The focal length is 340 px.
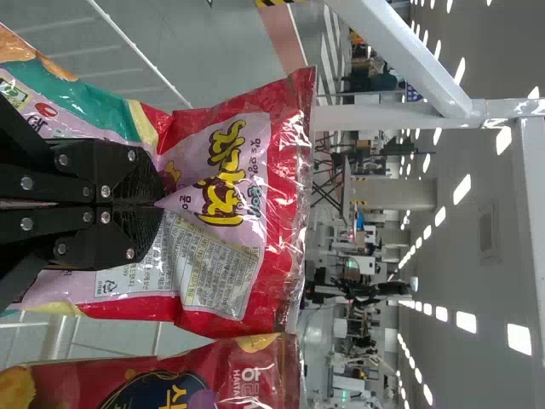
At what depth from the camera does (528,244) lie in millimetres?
200

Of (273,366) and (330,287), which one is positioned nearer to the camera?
(273,366)

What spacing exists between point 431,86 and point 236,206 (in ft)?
0.455

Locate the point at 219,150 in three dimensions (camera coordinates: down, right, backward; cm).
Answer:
(-2.9, -3.1, -18.5)

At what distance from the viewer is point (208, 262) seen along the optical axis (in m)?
0.178

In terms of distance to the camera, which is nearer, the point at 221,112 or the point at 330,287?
the point at 221,112

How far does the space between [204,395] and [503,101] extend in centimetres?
26.3

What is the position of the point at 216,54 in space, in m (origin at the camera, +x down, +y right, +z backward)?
(-1.154, -0.464, -2.607)

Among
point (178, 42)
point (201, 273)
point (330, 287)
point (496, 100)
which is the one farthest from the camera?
point (330, 287)

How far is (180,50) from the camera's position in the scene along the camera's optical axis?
216.6 centimetres

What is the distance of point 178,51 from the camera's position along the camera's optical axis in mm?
2156

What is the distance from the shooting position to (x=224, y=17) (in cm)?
269.8

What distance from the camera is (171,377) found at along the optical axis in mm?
188

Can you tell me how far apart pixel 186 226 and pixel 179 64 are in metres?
2.275

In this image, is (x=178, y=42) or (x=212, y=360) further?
(x=178, y=42)

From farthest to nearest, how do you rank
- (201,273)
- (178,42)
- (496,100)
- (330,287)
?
(330,287) > (178,42) > (496,100) > (201,273)

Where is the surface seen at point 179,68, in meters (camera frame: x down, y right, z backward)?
(-0.876, -0.632, -2.179)

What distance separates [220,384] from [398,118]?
212 mm

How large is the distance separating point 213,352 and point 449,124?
0.220 meters

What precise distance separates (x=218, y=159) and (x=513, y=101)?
197mm

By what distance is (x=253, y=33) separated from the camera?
3235mm

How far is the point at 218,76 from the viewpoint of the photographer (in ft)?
8.703

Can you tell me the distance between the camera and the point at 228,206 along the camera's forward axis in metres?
0.171
